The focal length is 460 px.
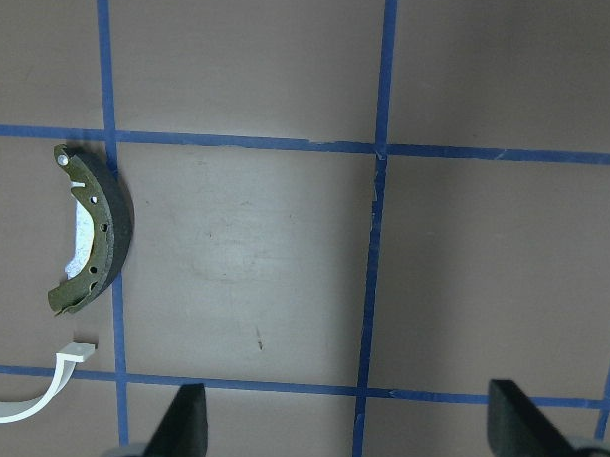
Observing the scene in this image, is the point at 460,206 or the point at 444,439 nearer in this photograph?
the point at 460,206

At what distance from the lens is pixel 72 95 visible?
0.40 metres

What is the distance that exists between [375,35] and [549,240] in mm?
238

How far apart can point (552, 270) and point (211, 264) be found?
315mm

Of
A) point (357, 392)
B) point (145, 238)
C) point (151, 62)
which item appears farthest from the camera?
point (357, 392)

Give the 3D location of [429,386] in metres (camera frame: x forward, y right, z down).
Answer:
(0.453, 0.122, 0.156)

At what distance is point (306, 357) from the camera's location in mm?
451

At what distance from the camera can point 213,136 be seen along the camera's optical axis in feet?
1.33

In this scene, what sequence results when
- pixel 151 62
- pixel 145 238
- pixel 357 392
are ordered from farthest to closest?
pixel 357 392 > pixel 145 238 > pixel 151 62

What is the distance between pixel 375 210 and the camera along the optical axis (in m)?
0.41

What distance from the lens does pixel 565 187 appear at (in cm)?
40.3

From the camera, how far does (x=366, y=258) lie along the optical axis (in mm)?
426

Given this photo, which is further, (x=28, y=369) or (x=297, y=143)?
(x=28, y=369)

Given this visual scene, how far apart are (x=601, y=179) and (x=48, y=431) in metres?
0.59

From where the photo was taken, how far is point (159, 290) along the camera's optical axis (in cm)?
44.1

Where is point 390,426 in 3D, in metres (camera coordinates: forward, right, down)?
(0.465, 0.086, 0.199)

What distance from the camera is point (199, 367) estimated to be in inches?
18.05

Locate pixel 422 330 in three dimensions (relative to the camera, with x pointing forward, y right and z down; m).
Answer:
(0.440, 0.112, 0.097)

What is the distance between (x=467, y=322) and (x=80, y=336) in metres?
0.38

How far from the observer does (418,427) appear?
0.46 meters

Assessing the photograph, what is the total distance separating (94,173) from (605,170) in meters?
0.44

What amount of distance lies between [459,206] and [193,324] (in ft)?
0.89
